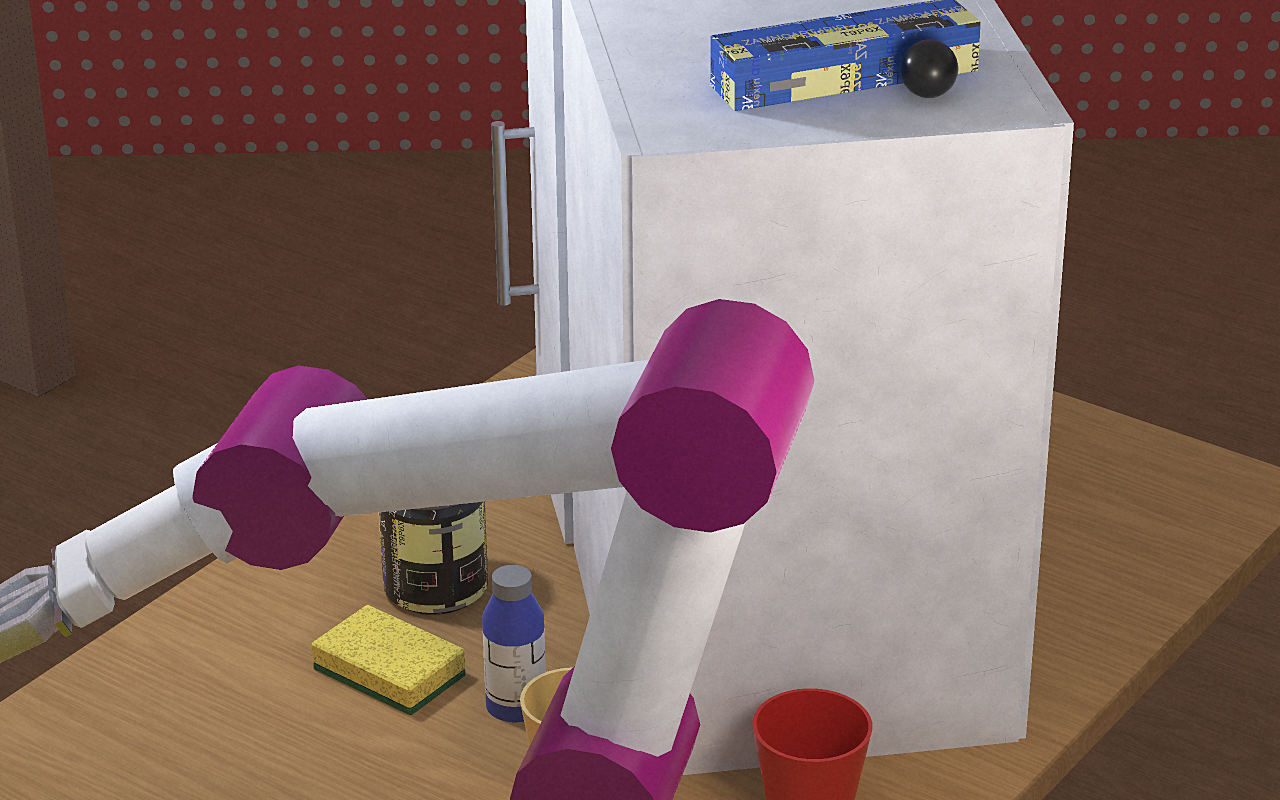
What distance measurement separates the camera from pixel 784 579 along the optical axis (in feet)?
6.882

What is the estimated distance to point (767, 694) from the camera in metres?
2.149

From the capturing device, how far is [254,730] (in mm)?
2227

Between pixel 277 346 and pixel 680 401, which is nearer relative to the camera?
pixel 680 401

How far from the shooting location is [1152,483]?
2.521m

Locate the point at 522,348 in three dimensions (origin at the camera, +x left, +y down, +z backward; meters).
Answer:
(0.184, -0.081, -4.521)

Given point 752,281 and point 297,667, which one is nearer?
point 752,281

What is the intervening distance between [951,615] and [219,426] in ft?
7.728

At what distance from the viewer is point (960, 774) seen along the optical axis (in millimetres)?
2175

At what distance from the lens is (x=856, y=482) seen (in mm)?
2064

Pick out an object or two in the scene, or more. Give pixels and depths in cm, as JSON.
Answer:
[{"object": "bottle", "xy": [511, 641], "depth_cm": 219.4}, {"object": "sponge", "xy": [389, 659], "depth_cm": 226.0}]

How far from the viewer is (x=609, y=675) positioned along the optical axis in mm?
1805

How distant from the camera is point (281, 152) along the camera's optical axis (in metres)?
5.126

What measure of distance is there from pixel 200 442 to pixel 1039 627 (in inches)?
86.01

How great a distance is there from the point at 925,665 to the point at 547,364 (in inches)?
18.28

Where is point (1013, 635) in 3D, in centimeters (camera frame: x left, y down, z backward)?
(-27.9, 17.6, -215.5)

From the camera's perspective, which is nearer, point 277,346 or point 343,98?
point 277,346

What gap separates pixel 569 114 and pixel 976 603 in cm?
48.1
